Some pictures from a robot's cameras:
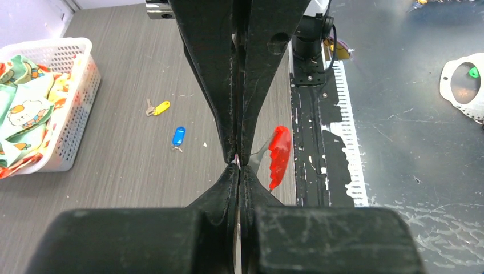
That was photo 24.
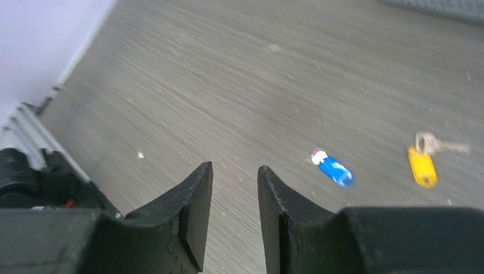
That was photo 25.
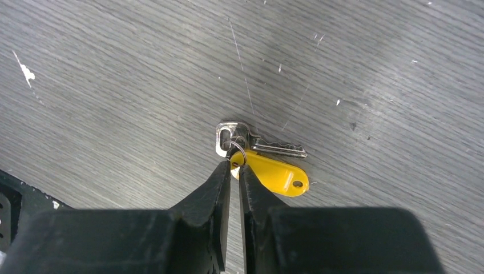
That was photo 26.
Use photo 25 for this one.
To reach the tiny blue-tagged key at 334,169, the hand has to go right.
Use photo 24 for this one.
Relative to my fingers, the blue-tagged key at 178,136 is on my left.
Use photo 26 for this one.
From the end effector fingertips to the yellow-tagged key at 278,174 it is 1.0in.
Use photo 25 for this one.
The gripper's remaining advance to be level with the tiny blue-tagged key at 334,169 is 3.7in.
